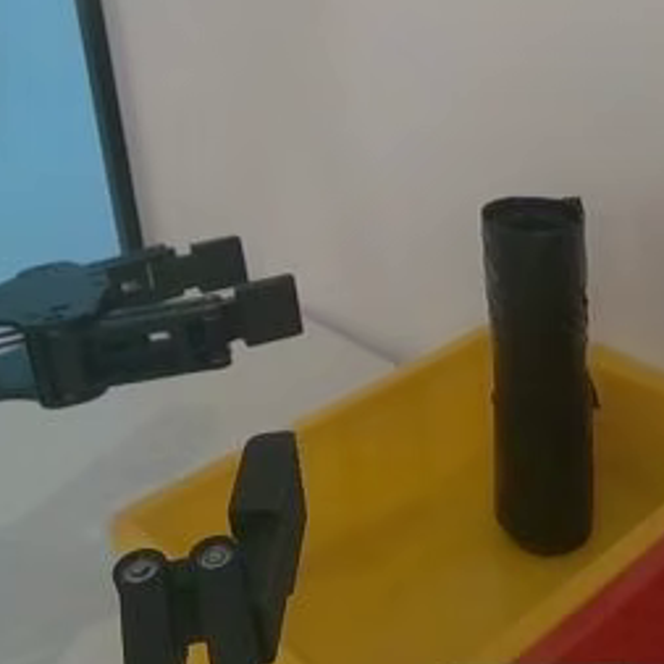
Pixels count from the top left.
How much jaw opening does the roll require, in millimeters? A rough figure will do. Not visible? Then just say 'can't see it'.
42 millimetres
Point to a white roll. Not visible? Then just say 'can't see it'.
can't see it
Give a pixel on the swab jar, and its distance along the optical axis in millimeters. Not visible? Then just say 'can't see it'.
can't see it
